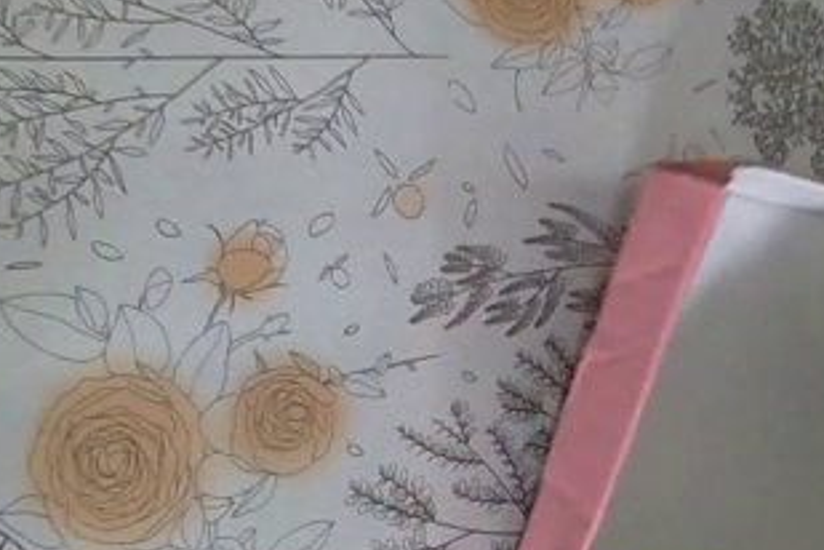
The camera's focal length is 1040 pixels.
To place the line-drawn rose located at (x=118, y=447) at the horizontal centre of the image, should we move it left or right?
right
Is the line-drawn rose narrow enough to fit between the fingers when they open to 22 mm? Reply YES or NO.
NO
